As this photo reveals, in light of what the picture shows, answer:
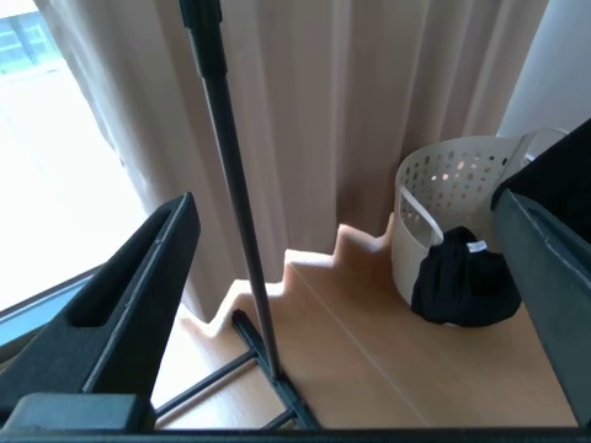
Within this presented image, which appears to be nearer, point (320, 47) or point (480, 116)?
point (320, 47)

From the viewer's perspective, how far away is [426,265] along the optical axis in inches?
29.87

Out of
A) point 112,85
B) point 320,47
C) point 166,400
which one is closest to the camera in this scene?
point 112,85

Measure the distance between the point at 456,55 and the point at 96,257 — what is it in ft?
3.578

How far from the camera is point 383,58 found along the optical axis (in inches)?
33.15

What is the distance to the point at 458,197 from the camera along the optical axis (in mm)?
1097

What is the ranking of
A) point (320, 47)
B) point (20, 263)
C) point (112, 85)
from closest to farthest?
1. point (112, 85)
2. point (320, 47)
3. point (20, 263)

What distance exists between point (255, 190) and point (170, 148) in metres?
0.218

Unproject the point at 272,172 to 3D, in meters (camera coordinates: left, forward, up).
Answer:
(0.050, 0.926, 0.112)

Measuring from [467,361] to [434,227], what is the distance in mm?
419

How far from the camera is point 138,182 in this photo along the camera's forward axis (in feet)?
2.211

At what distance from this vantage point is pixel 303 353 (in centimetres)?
97.2

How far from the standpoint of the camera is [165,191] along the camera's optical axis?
0.721 meters

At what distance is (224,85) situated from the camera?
38.4cm

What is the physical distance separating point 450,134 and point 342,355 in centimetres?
68.8

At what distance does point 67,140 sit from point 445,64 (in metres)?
0.922

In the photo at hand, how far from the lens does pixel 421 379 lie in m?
0.908

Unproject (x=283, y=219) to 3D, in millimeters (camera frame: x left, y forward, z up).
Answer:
(28, 1044, 5)

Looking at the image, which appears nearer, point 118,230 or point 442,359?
point 442,359

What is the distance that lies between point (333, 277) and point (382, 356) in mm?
260

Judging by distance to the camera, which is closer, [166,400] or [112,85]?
[112,85]

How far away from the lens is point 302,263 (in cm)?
116.5

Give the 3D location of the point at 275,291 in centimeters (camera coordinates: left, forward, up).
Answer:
(5.4, 110.6, -19.0)
